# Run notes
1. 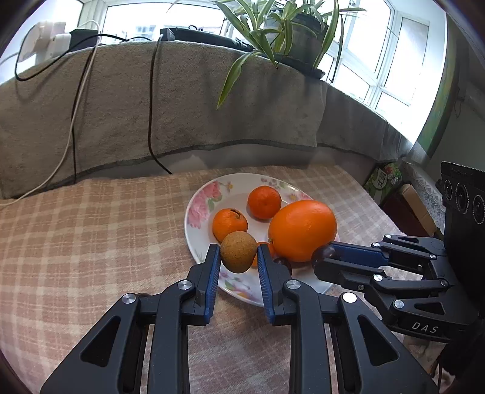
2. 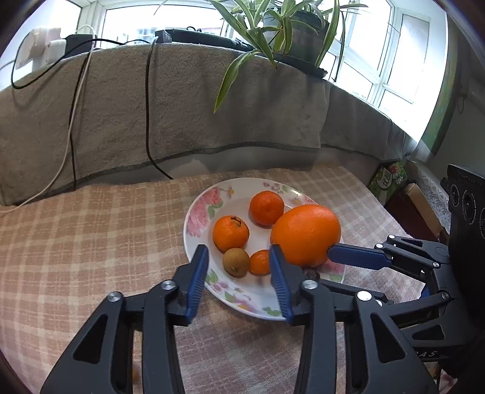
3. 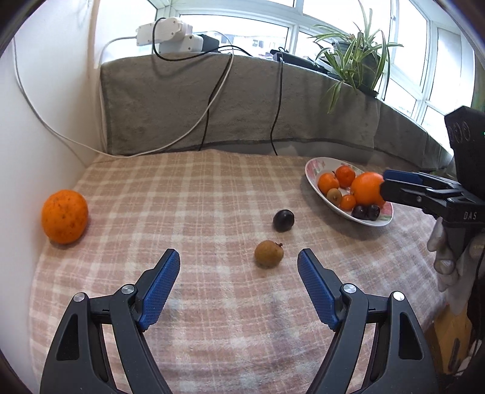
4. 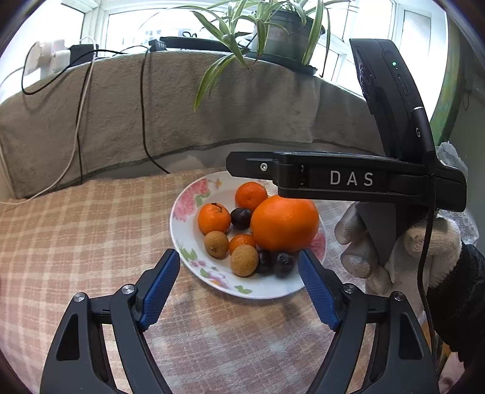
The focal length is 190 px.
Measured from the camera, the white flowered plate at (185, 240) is 17.6 centimetres away.
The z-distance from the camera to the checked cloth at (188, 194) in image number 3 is 25.7 centimetres.
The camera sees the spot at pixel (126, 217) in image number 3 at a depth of 20.9 centimetres.
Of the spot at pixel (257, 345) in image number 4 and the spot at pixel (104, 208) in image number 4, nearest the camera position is the spot at pixel (257, 345) in image number 4.
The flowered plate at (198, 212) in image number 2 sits 19.1 centimetres from the camera.
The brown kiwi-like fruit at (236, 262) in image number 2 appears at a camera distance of 15.8 centimetres.
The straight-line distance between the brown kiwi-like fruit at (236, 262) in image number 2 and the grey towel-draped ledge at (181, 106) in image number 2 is 20.7 centimetres.
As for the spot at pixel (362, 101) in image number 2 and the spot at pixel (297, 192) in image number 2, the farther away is the spot at pixel (362, 101) in image number 2.
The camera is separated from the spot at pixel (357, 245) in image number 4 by 11.7 centimetres.
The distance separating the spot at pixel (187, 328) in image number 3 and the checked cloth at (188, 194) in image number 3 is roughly 17.8 centimetres.
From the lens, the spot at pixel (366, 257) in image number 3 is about 20.1 centimetres away.
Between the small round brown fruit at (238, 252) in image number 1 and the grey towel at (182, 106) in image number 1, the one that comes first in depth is the small round brown fruit.
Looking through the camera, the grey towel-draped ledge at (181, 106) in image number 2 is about 22.1 centimetres away.
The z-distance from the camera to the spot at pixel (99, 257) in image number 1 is 14.7 centimetres.
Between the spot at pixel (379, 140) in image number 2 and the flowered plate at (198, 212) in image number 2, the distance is 61.3 centimetres.
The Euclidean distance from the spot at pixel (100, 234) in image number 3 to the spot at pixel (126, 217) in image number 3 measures 4.3 centimetres.
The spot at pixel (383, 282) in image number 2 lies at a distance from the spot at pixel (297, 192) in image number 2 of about 18.8 centimetres.
